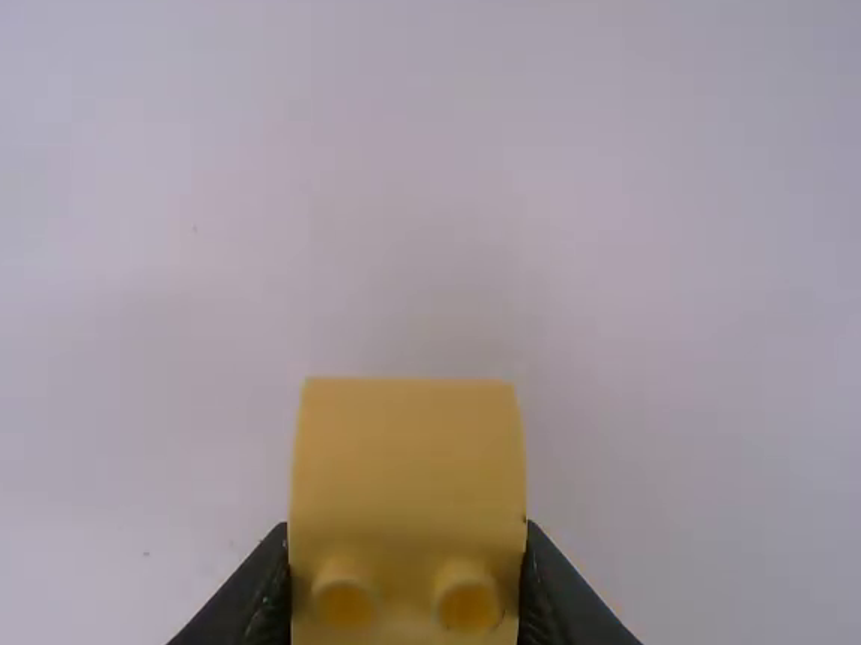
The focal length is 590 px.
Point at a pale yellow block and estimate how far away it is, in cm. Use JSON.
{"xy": [407, 505], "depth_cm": 7.9}
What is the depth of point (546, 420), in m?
0.18
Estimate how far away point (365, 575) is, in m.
0.08
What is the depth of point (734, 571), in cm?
17.5
